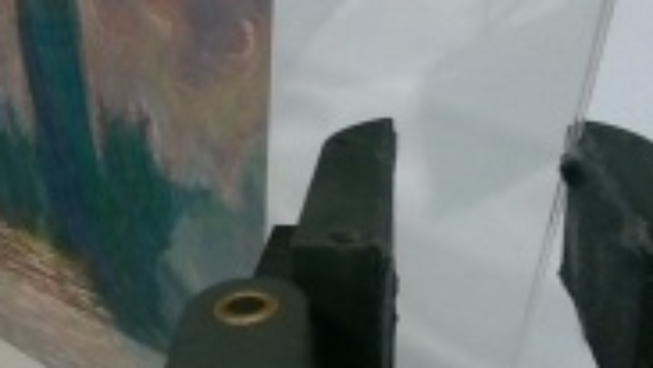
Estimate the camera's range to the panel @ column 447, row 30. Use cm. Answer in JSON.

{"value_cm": 11.1}

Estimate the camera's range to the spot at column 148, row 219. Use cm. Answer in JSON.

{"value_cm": 16.8}

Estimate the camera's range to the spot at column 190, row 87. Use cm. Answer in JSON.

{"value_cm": 14.3}

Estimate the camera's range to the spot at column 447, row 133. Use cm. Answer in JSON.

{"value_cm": 11.8}

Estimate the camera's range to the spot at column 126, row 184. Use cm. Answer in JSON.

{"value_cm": 16.6}

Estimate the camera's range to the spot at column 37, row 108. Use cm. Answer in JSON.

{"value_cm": 16.8}

